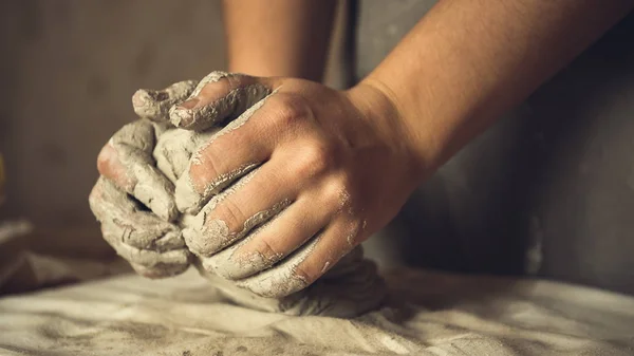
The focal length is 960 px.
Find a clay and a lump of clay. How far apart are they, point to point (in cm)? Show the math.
Clay: pixel (216, 235), depth ≈ 58.3 cm
Lump of clay: pixel (312, 299), depth ≈ 66.5 cm
Offset across the image ≈ 7.7 cm
Depth offset = 66.5 - 58.3 = 8.2 cm
Distance = √(offset across the image² + depth offset²) = √(7.7² + 8.2²) = 11.2 cm
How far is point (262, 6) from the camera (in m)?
0.828
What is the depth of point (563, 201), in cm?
82.0
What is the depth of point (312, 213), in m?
0.584
